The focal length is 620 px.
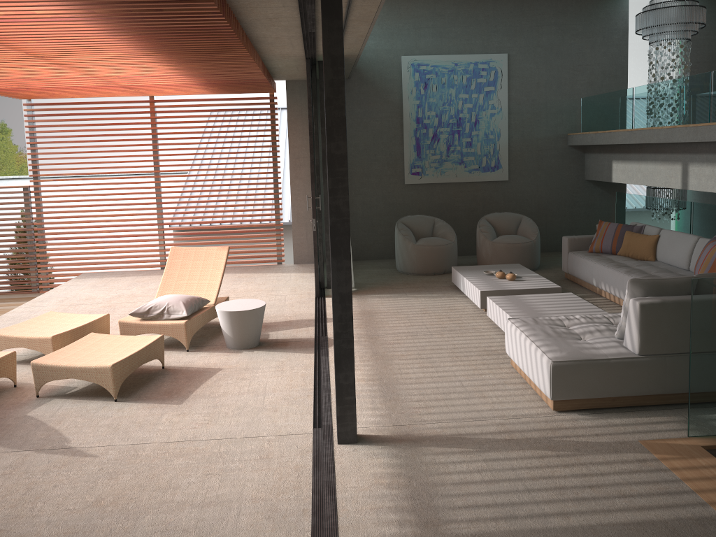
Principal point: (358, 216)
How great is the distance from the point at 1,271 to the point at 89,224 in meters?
5.96

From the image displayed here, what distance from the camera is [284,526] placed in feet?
9.90

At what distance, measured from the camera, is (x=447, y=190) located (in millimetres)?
10175

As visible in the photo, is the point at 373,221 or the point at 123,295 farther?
the point at 373,221

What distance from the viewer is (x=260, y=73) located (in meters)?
7.45

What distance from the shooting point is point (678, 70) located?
9.98 m

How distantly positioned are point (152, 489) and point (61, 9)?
117 inches

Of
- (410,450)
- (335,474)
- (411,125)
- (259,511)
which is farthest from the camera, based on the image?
(411,125)

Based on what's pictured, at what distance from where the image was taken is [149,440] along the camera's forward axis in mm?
3992

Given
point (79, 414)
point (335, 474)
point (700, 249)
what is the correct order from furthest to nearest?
point (700, 249), point (79, 414), point (335, 474)

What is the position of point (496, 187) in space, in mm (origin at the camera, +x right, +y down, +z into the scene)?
(2297, -478, 10226)

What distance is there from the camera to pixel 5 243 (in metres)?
15.0

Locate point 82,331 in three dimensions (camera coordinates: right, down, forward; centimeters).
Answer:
(-256, 107, 575)

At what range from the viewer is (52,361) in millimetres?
4754

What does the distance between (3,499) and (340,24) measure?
3.21 m

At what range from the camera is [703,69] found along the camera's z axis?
33.6ft

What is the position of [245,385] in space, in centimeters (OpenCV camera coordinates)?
(-89, 134, 488)

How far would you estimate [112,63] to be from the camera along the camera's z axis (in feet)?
20.9

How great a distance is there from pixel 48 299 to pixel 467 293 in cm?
544

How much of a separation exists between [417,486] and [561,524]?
75 centimetres

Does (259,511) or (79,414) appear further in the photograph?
(79,414)

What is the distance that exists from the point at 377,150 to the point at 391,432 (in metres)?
6.56
